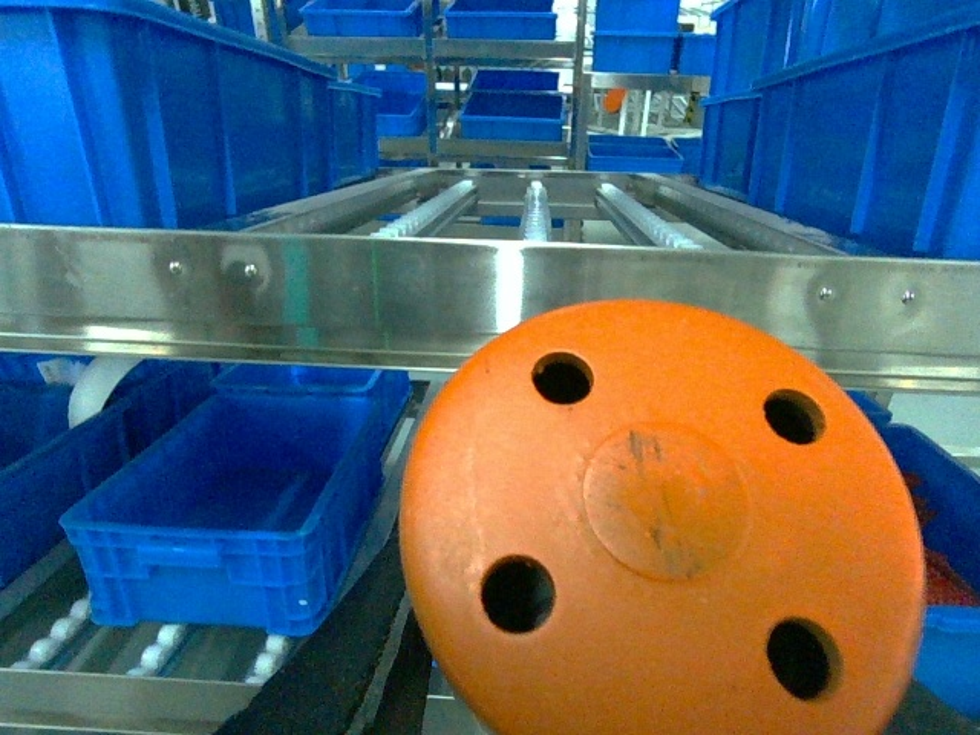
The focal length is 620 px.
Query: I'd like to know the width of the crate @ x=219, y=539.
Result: Approximately 41 cm
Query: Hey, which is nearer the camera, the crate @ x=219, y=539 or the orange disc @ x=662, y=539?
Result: The orange disc
